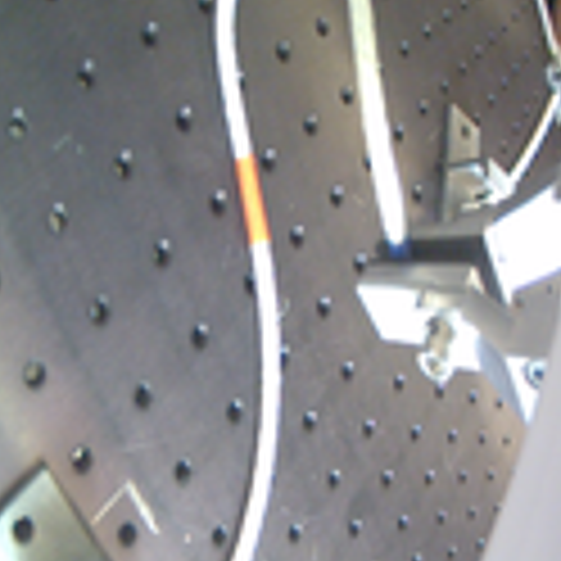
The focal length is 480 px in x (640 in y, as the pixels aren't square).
Am I right that pixel [404, 165] is closer to the camera than pixel [477, 441], or not? Answer in JSON.
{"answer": true}
Looking at this photo, what's the depth of pixel [210, 232]? Answer in cm. Round it. Answer in JSON.
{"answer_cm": 16}
How far off is pixel [450, 29] from whoever took this picture? Answer in cm. Round it. Answer in JSON.
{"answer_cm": 25}
